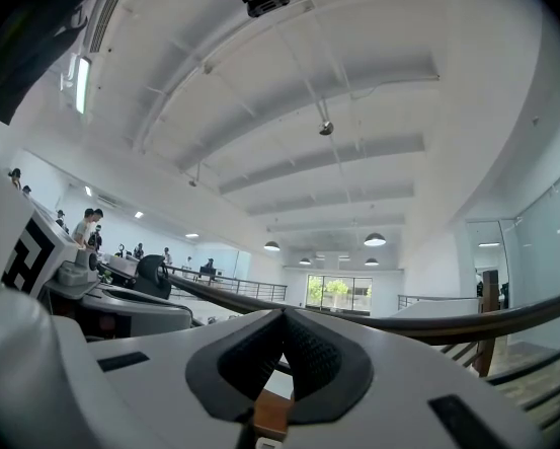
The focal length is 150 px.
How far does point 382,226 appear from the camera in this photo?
4555 mm

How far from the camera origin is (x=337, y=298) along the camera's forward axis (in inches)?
228.39

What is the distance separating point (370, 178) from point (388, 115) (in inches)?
65.69

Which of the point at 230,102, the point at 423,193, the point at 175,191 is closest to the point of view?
the point at 230,102

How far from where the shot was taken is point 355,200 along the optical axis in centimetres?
400.3

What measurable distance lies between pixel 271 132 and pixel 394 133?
91.88 inches

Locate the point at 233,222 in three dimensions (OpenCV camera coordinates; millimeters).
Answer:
(-1716, -83, 5530)

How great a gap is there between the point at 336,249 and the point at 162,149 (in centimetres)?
694.1

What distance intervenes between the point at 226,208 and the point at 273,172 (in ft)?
7.820

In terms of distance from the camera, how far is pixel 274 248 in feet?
15.977

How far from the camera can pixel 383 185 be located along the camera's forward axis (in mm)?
3483

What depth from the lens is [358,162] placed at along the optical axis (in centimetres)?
303.9

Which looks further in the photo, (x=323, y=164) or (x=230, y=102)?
(x=323, y=164)

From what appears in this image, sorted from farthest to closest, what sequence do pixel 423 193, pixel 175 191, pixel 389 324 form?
1. pixel 175 191
2. pixel 423 193
3. pixel 389 324

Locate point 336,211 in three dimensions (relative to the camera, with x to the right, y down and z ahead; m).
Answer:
(1.846, -0.442, 4.821)

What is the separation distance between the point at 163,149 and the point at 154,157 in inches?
17.85

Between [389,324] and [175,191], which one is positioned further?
[175,191]

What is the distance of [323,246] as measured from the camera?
260.80 inches

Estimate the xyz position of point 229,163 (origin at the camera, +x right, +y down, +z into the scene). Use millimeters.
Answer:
(-1301, -1571, 3741)

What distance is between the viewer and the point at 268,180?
398.2 centimetres

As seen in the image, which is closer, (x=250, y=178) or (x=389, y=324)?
(x=389, y=324)

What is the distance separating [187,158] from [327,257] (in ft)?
19.829

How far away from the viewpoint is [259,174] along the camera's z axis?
406.6 centimetres
